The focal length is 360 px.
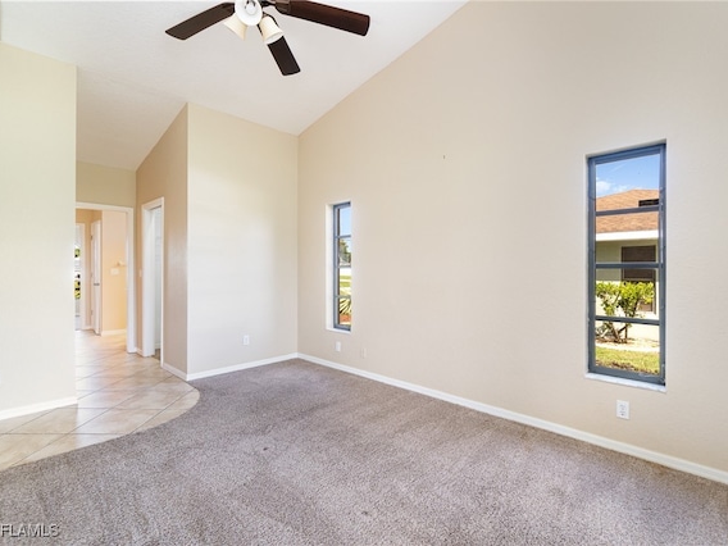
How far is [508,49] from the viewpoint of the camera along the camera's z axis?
123 inches

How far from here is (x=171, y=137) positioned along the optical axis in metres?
4.75

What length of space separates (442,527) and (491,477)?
1.94ft

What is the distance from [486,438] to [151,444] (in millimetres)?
2543

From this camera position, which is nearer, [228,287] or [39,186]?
[39,186]

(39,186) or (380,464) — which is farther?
(39,186)

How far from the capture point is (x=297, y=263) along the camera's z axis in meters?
5.45

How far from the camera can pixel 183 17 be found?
3.19 metres

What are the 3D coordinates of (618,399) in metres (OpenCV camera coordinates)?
(1.86, 0.92, 2.55)

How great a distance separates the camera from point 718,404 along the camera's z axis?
2169 millimetres

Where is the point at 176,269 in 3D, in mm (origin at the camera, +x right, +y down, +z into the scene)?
(-2340, -39, 4642)

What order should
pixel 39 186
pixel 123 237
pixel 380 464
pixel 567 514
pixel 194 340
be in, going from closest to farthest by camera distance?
pixel 567 514 < pixel 380 464 < pixel 39 186 < pixel 194 340 < pixel 123 237

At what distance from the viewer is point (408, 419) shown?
3172 mm

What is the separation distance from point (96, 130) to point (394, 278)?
414 cm

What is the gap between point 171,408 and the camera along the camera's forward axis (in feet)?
11.6

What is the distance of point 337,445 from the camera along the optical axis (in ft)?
8.90

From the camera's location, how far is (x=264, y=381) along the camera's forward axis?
4307 mm

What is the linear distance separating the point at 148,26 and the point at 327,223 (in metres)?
2.68

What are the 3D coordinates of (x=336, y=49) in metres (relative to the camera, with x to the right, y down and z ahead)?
(-0.28, -2.33, 3.78)

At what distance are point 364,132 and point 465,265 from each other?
2157 mm

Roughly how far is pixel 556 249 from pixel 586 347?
798 millimetres

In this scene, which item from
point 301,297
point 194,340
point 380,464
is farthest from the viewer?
point 301,297

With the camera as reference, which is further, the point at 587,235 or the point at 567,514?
the point at 587,235
